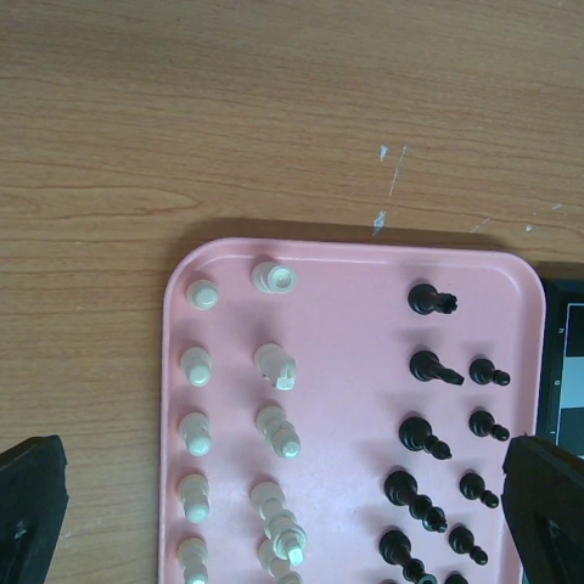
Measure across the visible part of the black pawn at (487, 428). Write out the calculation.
Physical size: about 2.2 cm
Edges: (472, 414), (502, 441)
Size in pixels = sqrt((502 - 472)^2 + (441 - 414)^2) = 40 px
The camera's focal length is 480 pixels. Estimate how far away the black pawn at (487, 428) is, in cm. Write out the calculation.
Distance from the camera = focal length * physical size / size in pixels = 480 * 2.2 / 40 = 26.4 cm
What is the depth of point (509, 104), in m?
0.28
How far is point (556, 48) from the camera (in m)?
0.28
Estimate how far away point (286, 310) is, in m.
0.25
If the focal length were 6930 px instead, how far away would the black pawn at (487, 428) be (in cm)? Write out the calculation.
Distance from the camera = focal length * physical size / size in pixels = 6930 * 2.2 / 40 = 381.2 cm
